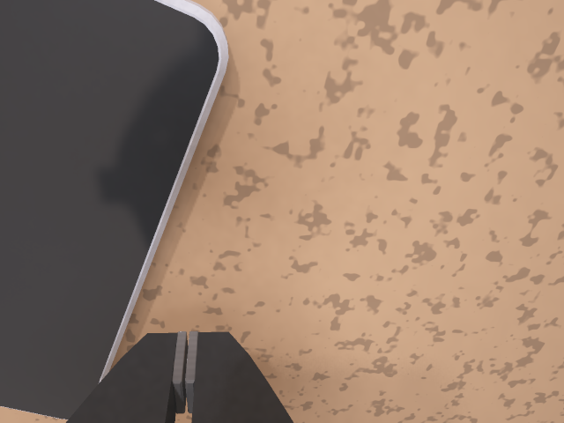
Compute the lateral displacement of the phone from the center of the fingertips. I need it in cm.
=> 3.8 cm to the left.
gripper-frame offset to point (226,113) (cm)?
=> 1.0 cm to the right; 5.4 cm up; 2.3 cm forward.
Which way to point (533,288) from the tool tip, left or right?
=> Right.
